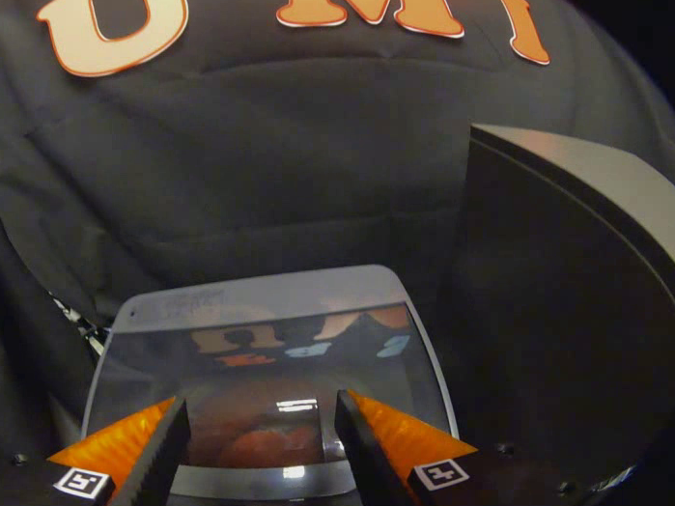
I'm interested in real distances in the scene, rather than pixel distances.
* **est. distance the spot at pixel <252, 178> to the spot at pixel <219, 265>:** 7.1 inches
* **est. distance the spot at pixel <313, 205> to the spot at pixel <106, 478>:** 18.1 inches
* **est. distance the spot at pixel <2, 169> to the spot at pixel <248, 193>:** 18.3 inches
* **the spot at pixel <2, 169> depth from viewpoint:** 11.5 inches
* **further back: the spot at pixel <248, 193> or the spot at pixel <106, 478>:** the spot at pixel <248, 193>
